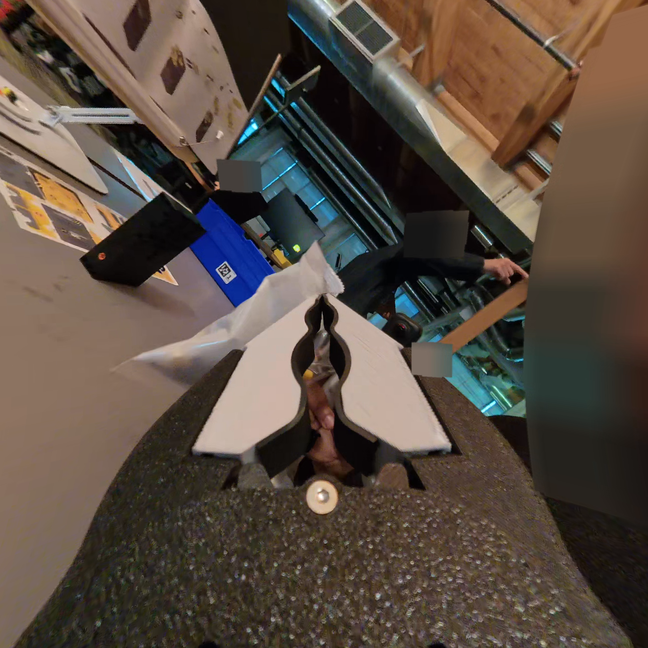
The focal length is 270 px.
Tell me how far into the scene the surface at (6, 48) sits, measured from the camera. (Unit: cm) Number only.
239.2
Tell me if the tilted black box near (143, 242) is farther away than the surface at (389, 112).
No.
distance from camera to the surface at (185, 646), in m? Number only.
0.036
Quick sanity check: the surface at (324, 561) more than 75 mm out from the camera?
No.
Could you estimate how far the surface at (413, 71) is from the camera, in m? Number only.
2.897
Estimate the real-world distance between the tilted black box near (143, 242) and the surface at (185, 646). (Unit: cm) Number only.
29.9
